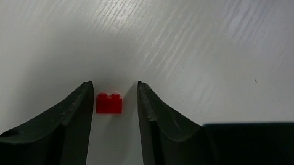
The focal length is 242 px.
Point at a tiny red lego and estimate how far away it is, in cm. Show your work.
Location: (108, 103)
Edges: (96, 103), (122, 103)
Apparent size = 122 - 96 = 26 px
True size: about 1.5 cm
Distance = focal length * true size / apparent size = 242 * 1.5 / 26 = 14.0 cm
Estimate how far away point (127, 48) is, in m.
0.15
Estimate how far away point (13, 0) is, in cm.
13.8
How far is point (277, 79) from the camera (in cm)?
15.9
